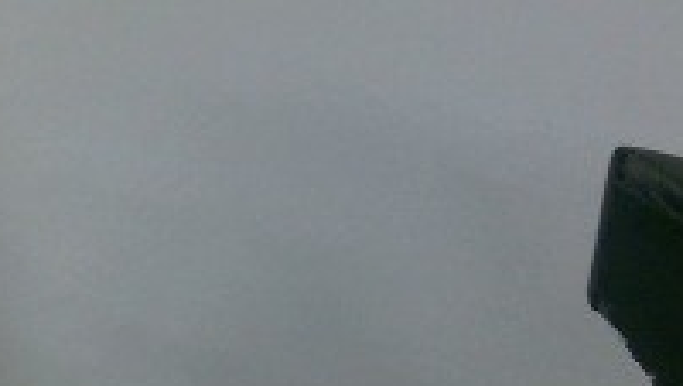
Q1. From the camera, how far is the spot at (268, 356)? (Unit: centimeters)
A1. The spot at (268, 356) sits about 13.5 centimeters away.

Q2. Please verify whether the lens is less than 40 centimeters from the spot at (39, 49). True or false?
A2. true

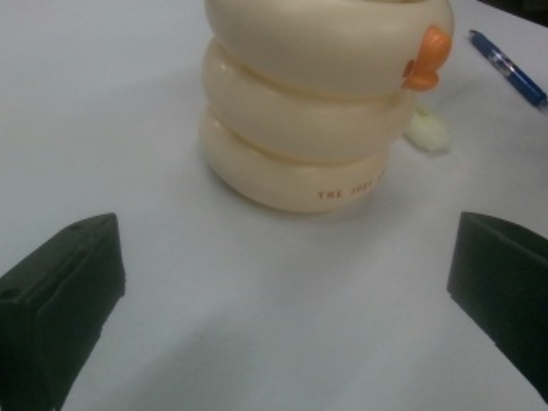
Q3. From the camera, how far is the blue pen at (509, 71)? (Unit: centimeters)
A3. The blue pen at (509, 71) sits about 35.6 centimeters away.

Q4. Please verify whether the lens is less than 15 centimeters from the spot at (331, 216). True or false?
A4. false

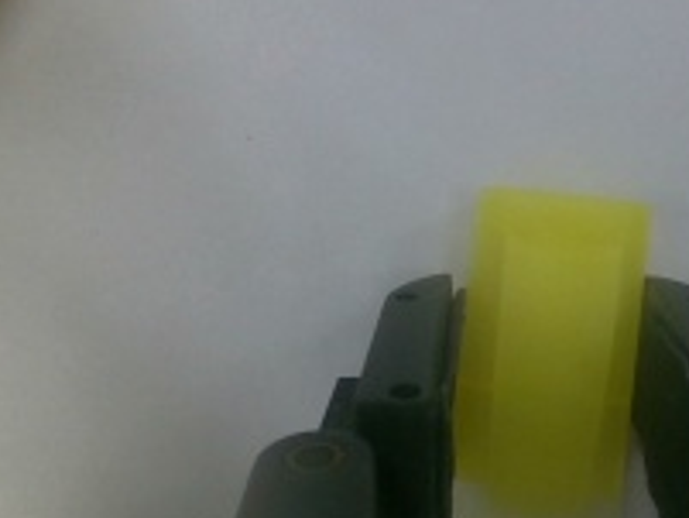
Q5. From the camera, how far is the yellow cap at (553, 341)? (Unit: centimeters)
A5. The yellow cap at (553, 341) sits about 8.4 centimeters away.

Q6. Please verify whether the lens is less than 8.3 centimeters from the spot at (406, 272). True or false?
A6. false

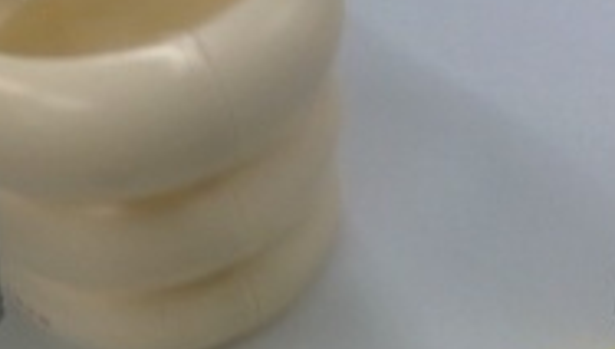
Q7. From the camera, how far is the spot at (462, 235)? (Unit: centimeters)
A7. The spot at (462, 235) sits about 21.9 centimeters away.

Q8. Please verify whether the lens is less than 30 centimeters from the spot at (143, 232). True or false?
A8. true

